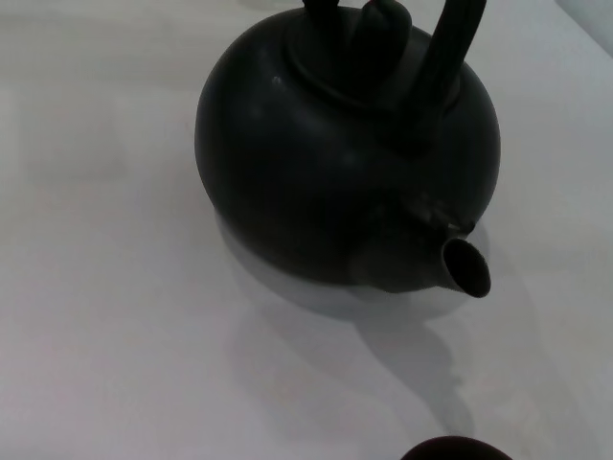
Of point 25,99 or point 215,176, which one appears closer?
point 215,176

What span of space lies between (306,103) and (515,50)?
288 mm

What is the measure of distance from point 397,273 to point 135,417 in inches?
4.04

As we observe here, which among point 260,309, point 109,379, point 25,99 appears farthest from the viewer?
point 25,99

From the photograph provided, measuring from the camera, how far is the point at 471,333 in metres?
0.253

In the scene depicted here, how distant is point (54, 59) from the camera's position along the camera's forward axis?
1.046ft

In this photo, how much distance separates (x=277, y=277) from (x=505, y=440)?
11.1cm

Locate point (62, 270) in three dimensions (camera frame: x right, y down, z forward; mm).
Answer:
(-100, 16, 233)

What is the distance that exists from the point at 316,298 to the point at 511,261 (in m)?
0.105

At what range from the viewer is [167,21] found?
0.366 metres

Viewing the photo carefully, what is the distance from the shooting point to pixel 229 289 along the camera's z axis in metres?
0.243

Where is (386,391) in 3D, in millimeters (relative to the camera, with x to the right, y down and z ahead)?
(29, 62, 226)

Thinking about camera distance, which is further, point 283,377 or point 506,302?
point 506,302

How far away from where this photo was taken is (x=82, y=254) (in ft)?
0.787

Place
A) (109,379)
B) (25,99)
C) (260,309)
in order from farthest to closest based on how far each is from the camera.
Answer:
1. (25,99)
2. (260,309)
3. (109,379)

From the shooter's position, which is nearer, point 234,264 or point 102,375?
point 102,375

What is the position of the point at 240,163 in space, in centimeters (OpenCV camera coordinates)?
(-2.6, -2.5, 21.0)

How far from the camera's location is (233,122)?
21.2 cm

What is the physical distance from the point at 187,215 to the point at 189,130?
0.059 metres

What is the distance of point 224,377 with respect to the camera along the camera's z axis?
0.711ft

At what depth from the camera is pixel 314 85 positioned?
201mm

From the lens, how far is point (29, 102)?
293 mm

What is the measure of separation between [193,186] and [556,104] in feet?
0.834
